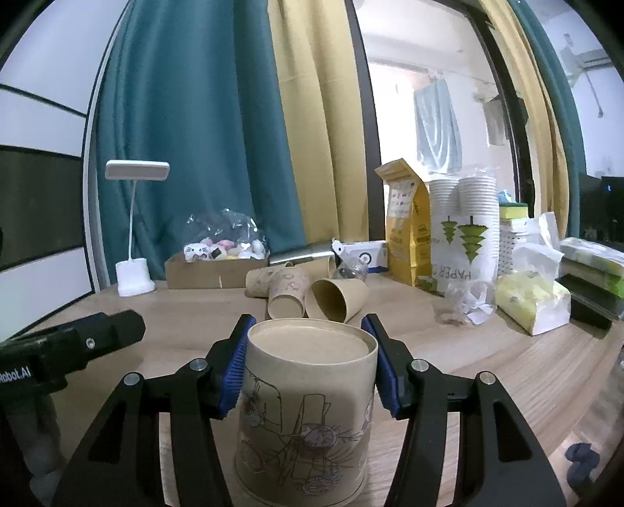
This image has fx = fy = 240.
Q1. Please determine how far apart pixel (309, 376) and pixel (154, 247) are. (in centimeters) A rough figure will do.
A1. 66 cm.

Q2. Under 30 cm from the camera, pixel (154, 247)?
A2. No.

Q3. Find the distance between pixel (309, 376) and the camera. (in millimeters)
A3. 67 mm.

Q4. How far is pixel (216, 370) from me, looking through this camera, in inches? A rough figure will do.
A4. 3 in.

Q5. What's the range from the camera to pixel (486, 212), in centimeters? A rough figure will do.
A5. 29 cm.

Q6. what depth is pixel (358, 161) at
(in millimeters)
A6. 543 mm.

